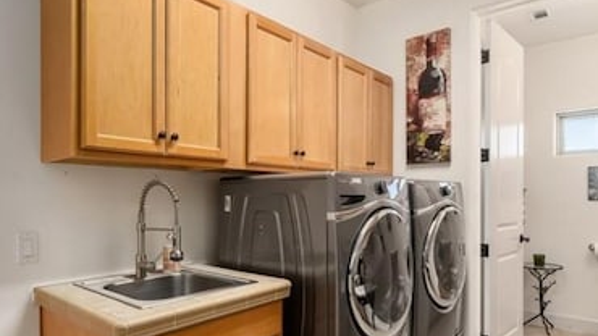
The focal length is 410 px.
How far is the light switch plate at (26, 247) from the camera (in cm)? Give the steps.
Edge pixels: (27, 230), (27, 264)
Real span ~ 13.4 cm
Span in pixels = 264 - 230 = 34 px
Distance = focal length * real span / span in pixels = 410 * 13.4 / 34 = 161.6 cm
